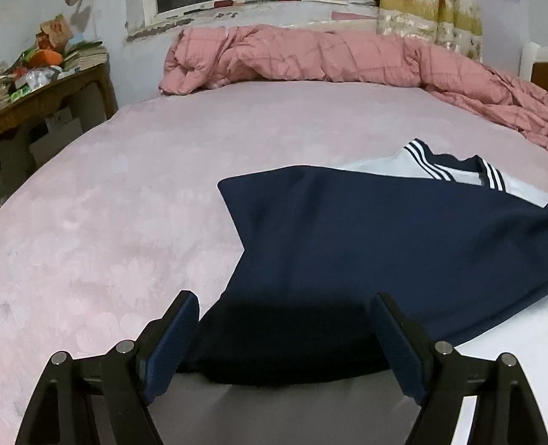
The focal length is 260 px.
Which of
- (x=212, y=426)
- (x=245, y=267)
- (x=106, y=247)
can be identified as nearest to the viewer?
(x=212, y=426)

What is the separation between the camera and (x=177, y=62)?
67.9 cm

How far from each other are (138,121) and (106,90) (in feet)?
2.796

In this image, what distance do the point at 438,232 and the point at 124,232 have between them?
284mm

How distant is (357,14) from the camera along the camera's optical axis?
0.824 meters

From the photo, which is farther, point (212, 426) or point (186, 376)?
point (186, 376)

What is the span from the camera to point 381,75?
0.726 metres

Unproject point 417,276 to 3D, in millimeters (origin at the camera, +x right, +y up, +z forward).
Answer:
(94, -35, 147)

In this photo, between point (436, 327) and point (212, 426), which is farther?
point (436, 327)

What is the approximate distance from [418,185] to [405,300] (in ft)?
0.461

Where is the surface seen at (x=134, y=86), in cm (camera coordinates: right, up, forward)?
(-74.3, 72.3, 107.9)

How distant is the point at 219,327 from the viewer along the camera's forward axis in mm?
130

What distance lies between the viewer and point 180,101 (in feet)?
2.178

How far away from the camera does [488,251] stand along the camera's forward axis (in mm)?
153

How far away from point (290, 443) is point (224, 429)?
1.31 inches

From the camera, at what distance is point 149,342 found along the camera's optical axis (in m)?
0.071

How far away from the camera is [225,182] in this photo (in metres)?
0.252
